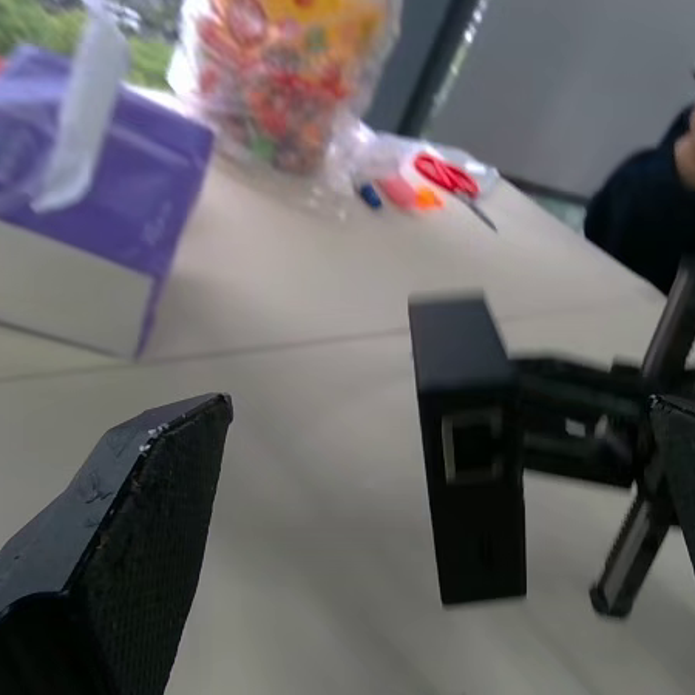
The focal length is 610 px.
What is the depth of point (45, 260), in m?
0.225
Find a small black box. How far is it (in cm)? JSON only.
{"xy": [465, 371], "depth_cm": 13.9}
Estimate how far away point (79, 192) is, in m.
0.217
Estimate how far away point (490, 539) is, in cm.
15.6
